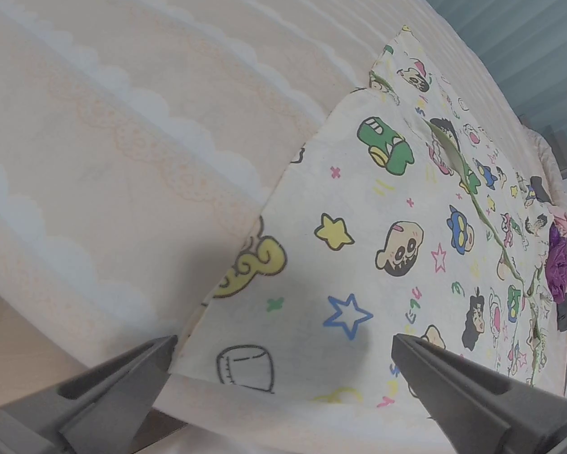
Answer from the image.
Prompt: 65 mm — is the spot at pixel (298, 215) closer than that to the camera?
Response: no

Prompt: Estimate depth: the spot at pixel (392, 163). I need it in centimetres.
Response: Roughly 14.9 cm from the viewpoint.

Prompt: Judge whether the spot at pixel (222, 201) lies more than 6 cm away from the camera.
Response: yes

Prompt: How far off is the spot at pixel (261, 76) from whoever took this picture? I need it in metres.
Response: Roughly 0.136 m.

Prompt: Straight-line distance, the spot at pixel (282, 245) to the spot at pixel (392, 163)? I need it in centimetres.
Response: ~10.0 cm

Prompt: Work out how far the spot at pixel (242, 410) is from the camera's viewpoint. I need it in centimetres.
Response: It's roughly 9.2 cm from the lens.

